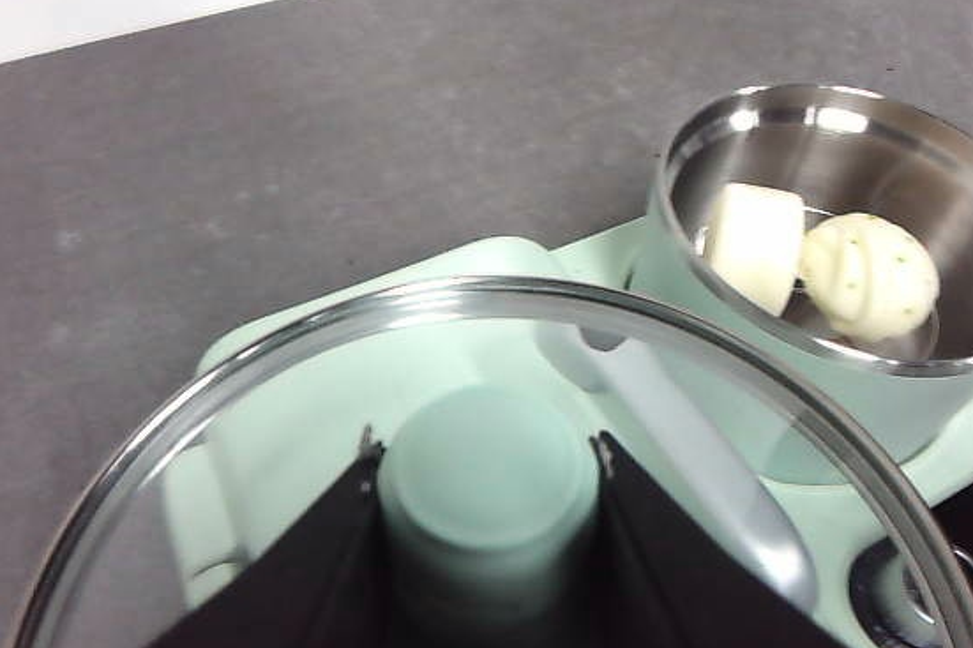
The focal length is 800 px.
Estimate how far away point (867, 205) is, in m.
0.385
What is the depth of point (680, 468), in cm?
19.6
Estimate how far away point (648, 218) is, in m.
0.341
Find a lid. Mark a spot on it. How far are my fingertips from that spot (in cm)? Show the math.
Where the fingertips would meet: at (489, 435), depth ≈ 13.3 cm
Lid: at (502, 461), depth ≈ 10.6 cm
Ahead = object depth - fingertip depth = 10.6 - 13.3 = -2.7 cm
Right of the fingertips ≈ 0.2 cm
Down from the fingertips ≈ -0.2 cm
Straight-line distance = √(ahead² + right² + down²) = √((-2.7)² + 0.2² + (-0.2)²) = 2.7 cm
